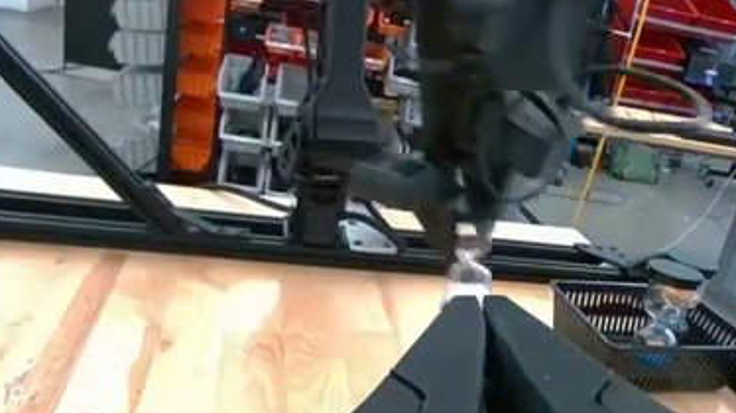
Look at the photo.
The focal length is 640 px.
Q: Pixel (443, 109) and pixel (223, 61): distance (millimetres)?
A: 2030 mm
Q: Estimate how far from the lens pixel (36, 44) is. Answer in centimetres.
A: 486.5 cm
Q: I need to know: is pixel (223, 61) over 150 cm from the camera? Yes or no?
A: yes
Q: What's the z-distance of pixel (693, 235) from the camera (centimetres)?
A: 354.2 cm
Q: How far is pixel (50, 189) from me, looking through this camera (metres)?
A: 0.671 m
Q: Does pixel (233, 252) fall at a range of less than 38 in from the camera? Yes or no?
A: yes
